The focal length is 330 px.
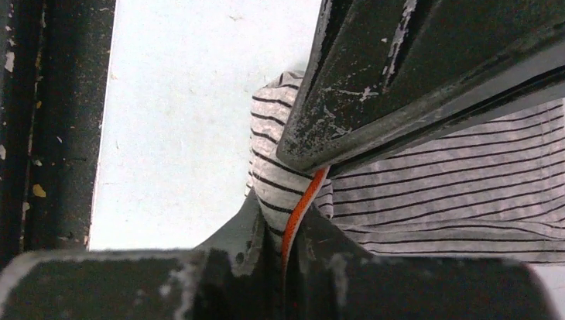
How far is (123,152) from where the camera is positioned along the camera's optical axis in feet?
0.489

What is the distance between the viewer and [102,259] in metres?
0.034

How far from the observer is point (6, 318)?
0.031m

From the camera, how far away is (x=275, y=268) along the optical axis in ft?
0.331

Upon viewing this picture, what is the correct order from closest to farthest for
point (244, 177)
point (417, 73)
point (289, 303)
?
point (417, 73), point (289, 303), point (244, 177)

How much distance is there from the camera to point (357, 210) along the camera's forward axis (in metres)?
0.158

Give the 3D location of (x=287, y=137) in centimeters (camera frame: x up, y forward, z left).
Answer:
(0.7, 9.7, -0.1)

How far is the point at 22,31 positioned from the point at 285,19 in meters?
0.112

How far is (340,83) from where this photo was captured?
8.6cm

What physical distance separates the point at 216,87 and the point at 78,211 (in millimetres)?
91

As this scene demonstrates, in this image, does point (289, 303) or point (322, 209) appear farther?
point (322, 209)

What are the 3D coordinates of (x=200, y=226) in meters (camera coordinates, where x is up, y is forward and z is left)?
(-0.033, 0.164, 0.041)

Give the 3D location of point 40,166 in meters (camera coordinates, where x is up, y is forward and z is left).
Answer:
(-0.003, 0.155, 0.114)

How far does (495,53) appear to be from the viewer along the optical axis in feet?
0.198

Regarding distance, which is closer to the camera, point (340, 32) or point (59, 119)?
point (340, 32)

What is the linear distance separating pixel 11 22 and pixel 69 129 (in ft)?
0.160

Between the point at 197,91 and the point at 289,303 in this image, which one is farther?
the point at 197,91

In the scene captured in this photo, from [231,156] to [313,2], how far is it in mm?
86

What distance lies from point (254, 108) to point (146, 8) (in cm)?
6.3

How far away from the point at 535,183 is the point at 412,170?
0.078m

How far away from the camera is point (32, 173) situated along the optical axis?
6.10 inches

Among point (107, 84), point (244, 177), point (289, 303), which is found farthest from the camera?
point (244, 177)

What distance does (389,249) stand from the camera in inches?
6.49
